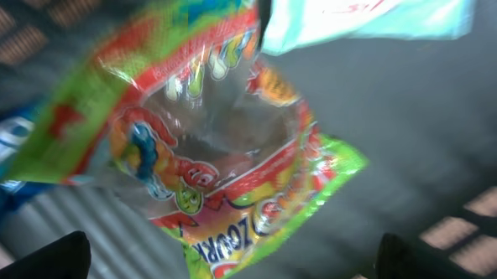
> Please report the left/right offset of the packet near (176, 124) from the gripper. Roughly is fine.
3 cm to the left or so.
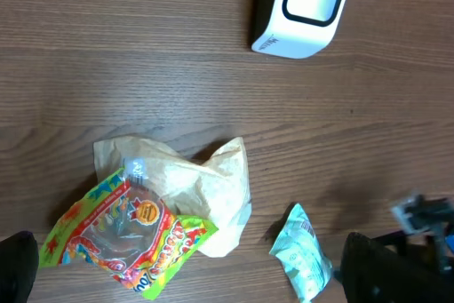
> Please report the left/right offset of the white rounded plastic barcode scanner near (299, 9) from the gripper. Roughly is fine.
13 cm to the right or so.
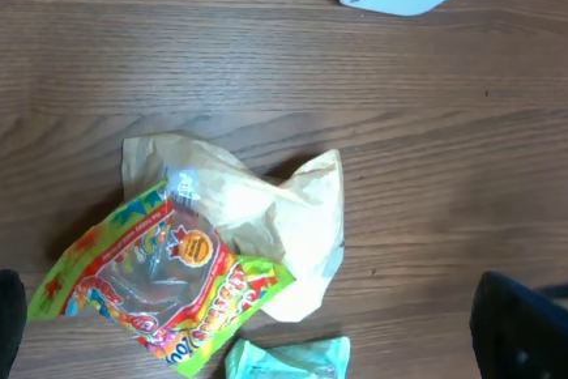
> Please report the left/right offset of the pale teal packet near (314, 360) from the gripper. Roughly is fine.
6 cm to the right or so.
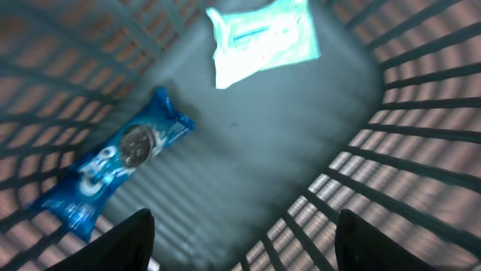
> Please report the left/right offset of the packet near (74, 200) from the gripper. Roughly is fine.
17 cm to the left or so.
